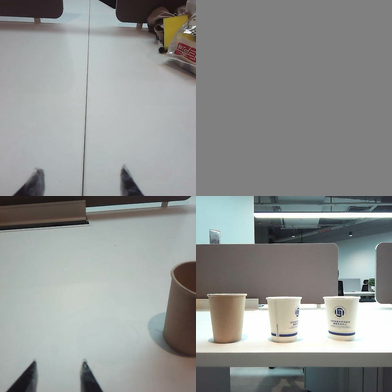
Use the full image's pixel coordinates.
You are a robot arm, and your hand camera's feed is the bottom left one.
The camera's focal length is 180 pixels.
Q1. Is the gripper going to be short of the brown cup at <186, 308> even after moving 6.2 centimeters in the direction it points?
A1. yes

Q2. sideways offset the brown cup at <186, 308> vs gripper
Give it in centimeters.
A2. right: 11.8 centimeters

